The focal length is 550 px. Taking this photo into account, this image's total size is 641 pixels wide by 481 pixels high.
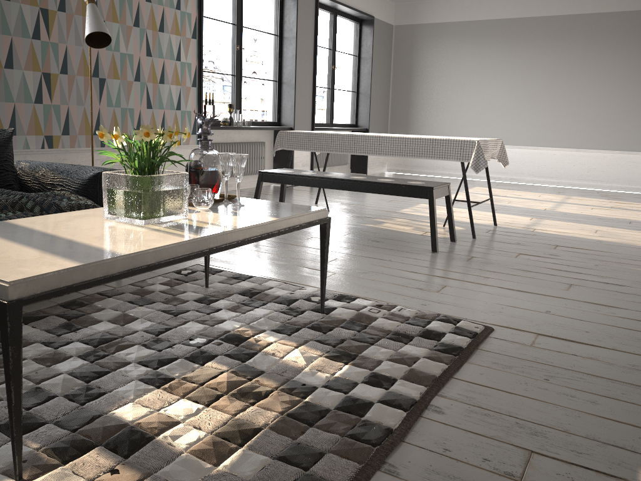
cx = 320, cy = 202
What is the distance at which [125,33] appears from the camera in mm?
4971

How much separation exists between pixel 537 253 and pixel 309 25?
4.83 metres

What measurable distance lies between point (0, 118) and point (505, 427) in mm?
4019

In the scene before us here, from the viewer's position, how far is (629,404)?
5.97ft

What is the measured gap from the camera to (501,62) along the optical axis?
902cm

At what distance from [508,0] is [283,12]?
12.8 ft

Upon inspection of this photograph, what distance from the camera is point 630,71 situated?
26.6 ft

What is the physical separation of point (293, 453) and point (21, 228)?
1.12 metres

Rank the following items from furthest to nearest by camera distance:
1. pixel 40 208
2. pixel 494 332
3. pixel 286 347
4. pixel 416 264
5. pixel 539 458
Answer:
pixel 416 264 > pixel 40 208 > pixel 494 332 > pixel 286 347 > pixel 539 458

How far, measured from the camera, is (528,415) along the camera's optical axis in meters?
1.73

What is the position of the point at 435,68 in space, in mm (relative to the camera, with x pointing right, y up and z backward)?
(1999, 2319, -9585)

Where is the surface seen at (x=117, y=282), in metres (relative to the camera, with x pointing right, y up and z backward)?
(-1.08, -0.43, -2.95)

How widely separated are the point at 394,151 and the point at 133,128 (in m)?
2.43

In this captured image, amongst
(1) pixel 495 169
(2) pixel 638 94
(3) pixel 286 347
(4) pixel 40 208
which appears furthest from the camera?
(1) pixel 495 169

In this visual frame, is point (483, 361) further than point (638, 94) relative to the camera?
No

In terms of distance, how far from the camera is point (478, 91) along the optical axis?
30.4 ft

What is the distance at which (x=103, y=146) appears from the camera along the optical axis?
490 cm

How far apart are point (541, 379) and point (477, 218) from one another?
3501 millimetres

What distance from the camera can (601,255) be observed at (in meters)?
3.97

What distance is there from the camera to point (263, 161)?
7278 millimetres

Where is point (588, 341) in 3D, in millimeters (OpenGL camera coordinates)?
(1136, -588, -2346)

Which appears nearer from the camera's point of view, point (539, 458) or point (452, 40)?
point (539, 458)

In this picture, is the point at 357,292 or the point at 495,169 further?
the point at 495,169
